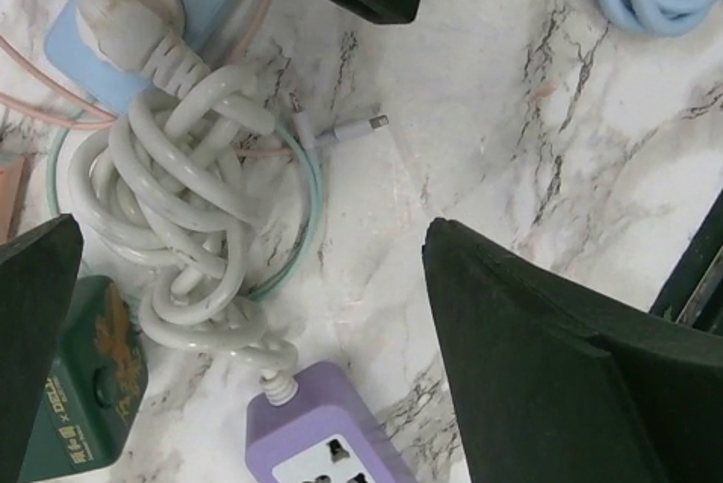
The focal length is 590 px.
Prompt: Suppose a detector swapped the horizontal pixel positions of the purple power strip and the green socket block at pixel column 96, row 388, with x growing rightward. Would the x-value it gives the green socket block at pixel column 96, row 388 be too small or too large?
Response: too large

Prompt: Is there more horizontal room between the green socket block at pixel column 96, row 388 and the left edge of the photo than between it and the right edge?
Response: no

